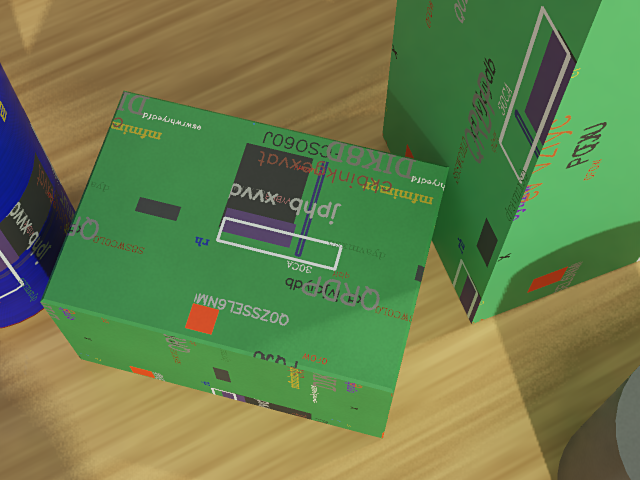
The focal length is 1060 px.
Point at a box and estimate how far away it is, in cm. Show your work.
Pixel: (247, 261)
Edges: (73, 218), (415, 302)
Size in the image = sqrt((415 - 73)**2 + (302 - 218)**2) = 352 px
Physical size ~ 9.0 cm
Distance = focal length * physical size / size in the image = 1060 * 9.0 / 352 = 27.1 cm
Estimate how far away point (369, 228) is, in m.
0.27
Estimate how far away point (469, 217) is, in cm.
27.7
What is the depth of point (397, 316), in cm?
26.1
